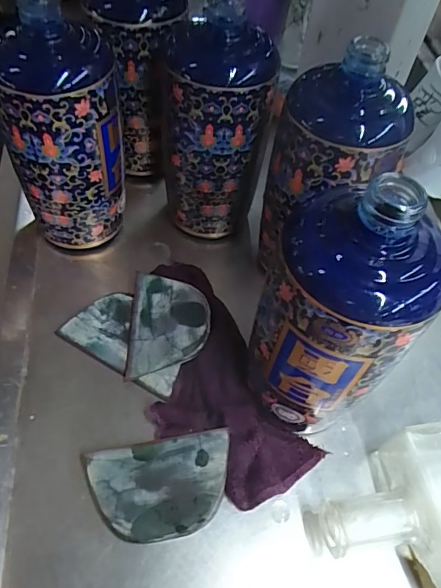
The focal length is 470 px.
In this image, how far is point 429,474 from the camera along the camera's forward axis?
0.277 meters

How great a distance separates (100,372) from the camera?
34.2cm

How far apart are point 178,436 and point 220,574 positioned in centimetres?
8.0

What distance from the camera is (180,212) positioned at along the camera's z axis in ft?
1.307

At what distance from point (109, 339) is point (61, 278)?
0.080 meters

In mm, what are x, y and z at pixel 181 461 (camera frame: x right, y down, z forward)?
(-24, 104, 297)

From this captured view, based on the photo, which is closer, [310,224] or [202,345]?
[310,224]

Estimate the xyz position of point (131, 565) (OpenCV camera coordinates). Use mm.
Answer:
(-51, 156, 277)

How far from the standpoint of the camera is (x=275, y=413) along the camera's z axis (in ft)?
0.996

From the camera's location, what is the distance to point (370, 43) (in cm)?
27.3

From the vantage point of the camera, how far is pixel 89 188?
13.44 inches

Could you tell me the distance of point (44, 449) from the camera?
31.0 cm

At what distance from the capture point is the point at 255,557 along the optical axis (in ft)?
0.944

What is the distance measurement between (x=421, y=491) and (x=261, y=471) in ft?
0.302

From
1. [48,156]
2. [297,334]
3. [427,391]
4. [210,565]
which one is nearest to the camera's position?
[297,334]

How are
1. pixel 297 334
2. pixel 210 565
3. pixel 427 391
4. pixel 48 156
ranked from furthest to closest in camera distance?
pixel 427 391 → pixel 48 156 → pixel 210 565 → pixel 297 334

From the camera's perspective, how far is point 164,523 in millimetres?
282

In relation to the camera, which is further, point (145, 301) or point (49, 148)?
point (145, 301)

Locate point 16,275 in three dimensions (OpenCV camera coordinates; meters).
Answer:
(-0.166, -0.016, 0.381)

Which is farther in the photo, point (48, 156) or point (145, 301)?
point (145, 301)

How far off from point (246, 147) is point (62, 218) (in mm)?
151

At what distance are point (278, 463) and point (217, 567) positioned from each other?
7.0 centimetres
